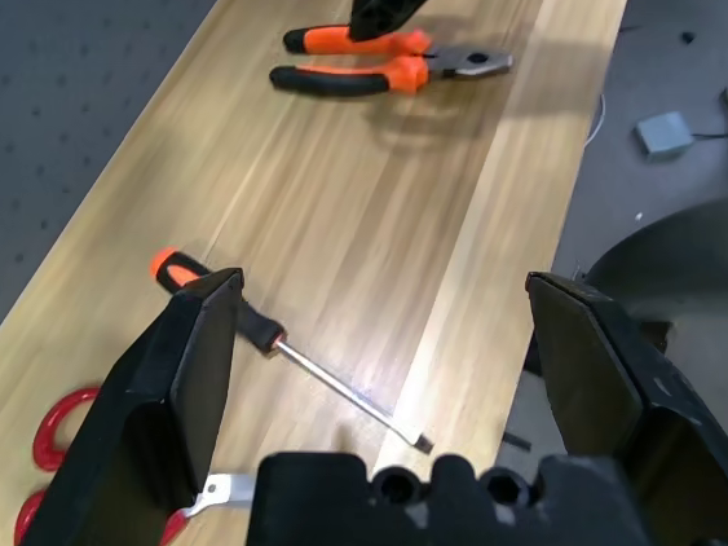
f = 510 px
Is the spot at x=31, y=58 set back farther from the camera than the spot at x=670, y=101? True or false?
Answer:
False.
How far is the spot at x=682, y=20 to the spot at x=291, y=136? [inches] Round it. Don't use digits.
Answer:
Forty-five inches.
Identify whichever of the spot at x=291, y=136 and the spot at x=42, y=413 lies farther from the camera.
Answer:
The spot at x=291, y=136.
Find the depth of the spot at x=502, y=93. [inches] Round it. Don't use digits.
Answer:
Thirteen inches.
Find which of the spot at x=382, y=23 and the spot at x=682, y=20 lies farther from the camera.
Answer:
The spot at x=682, y=20.
